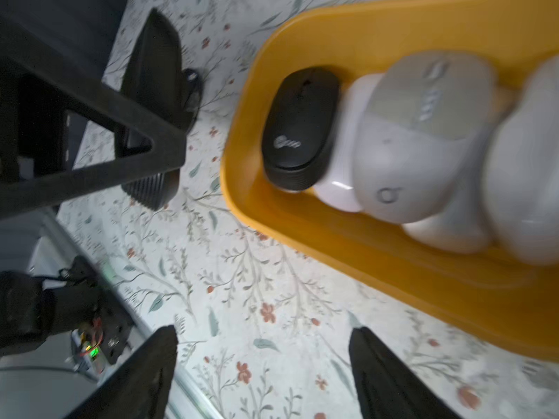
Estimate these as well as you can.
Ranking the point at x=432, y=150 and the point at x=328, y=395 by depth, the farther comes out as the point at x=328, y=395.
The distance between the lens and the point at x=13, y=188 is 6.9 centimetres.
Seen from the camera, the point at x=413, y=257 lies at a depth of 18.8 centimetres.
